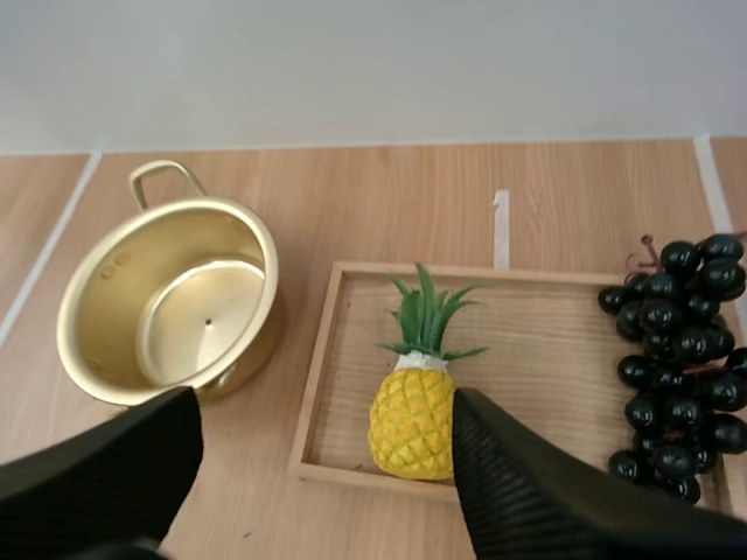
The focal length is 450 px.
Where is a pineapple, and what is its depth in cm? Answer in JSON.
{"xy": [413, 403], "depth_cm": 25.6}
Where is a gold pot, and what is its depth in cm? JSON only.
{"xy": [169, 298], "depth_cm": 39.1}
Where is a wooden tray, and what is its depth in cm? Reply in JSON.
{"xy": [549, 368], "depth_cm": 30.7}
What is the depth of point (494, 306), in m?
0.336
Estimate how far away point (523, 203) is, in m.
0.384
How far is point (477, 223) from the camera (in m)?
0.383
